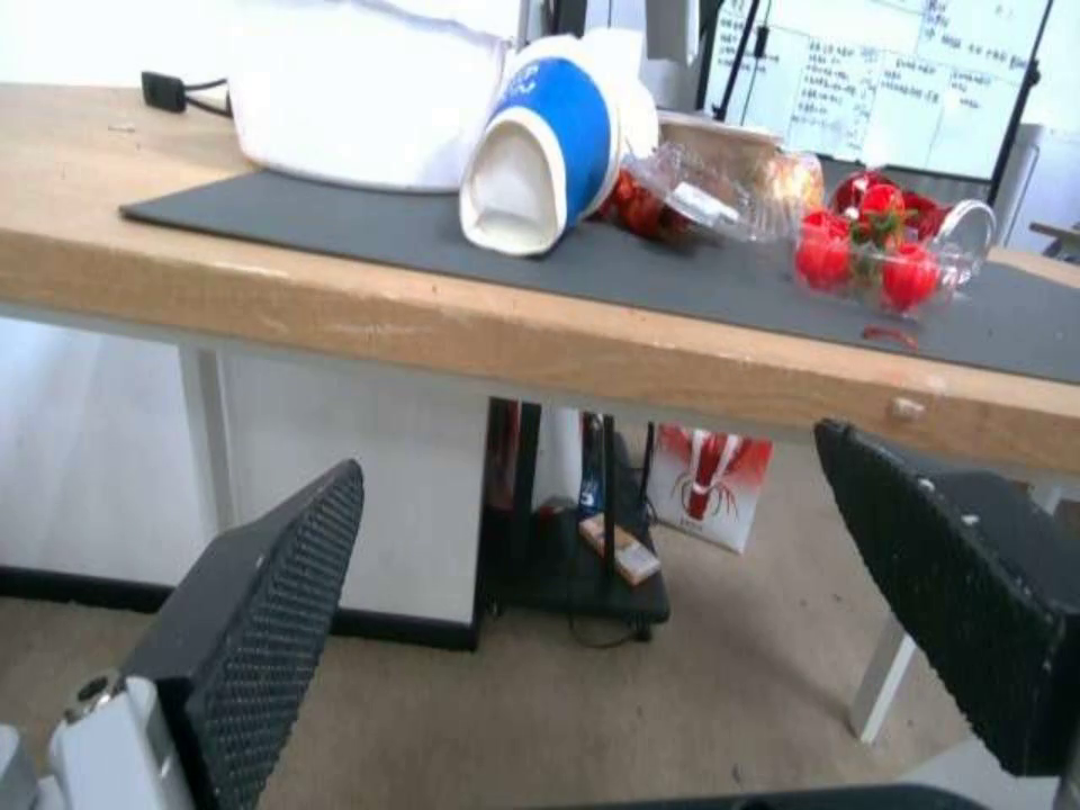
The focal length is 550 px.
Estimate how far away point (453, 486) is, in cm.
95.5
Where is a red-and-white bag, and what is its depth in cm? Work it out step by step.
Position in the image: (707, 476)
Edges: (651, 468), (758, 498)
Apparent size = √((758 − 651)² + (498 − 468)²) = 111 px
Physical size ≈ 27.5 cm
Distance from the camera = focal length × physical size / apparent size = 550 × 27.5 / 111 = 136.3 cm
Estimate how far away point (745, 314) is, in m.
0.255
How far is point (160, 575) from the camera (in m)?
0.993
